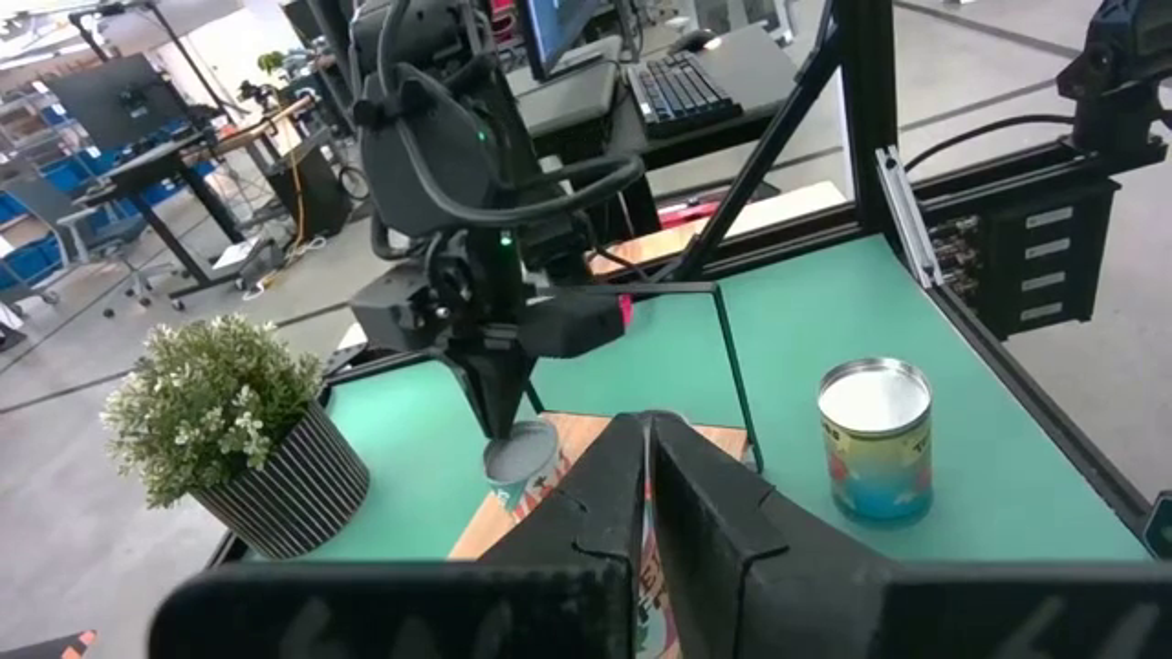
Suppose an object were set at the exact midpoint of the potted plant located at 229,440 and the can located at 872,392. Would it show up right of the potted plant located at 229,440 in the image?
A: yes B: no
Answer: A: yes
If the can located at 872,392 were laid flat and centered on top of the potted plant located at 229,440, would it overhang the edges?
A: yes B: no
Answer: B: no
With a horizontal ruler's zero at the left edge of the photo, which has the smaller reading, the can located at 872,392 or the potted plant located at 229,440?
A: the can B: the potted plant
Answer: B: the potted plant
